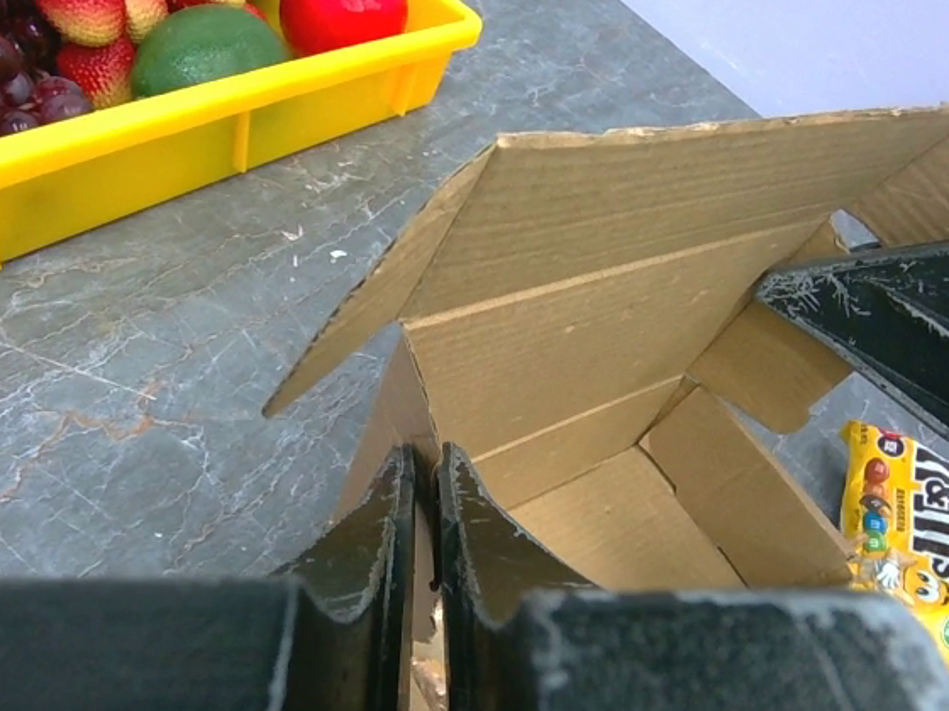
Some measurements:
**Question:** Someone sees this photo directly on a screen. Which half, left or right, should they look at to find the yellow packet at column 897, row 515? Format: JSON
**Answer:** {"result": "right"}

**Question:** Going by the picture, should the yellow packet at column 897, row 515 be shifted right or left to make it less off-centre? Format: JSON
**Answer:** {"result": "left"}

